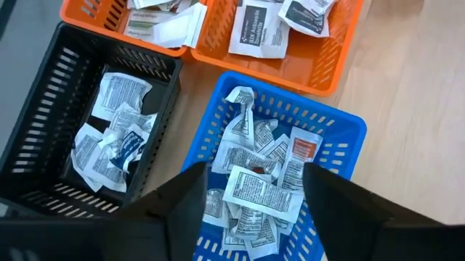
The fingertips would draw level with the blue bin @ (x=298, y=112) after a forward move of 86 millimetres.
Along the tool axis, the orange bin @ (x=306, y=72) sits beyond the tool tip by 134 millimetres.
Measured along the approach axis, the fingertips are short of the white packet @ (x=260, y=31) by 144 millimetres.
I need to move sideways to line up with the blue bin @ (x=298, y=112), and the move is 40 millimetres right.
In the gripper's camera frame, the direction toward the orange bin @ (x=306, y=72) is up.
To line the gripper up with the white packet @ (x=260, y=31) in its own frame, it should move 14 millimetres right and 70 millimetres up.
